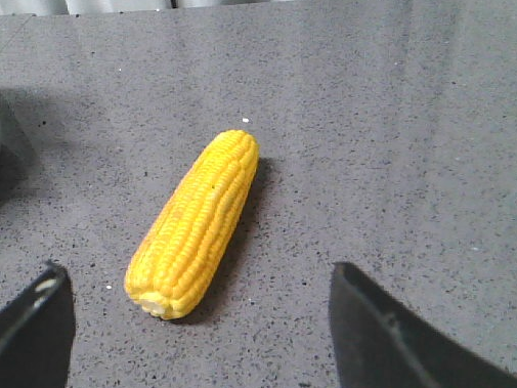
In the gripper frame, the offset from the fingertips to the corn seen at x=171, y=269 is 0.6 inches left, 3.6 inches down and 6.1 inches forward.
